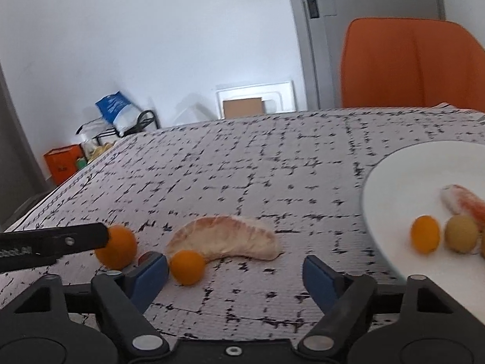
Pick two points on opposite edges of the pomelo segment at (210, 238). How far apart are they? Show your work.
True size: about 8.4 cm
Edge pixels: (170, 239), (278, 237)
Apparent size = sqrt((278 - 170)^2 + (239 - 237)^2) = 108 px
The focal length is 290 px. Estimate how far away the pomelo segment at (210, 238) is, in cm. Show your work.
Distance = focal length * true size / apparent size = 290 * 8.4 / 108 = 22.6 cm
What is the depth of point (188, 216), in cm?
26.8
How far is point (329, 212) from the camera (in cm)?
23.4
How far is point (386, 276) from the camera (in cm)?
16.5
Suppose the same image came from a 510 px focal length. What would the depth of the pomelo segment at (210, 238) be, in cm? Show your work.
Distance = focal length * true size / apparent size = 510 * 8.4 / 108 = 39.7 cm
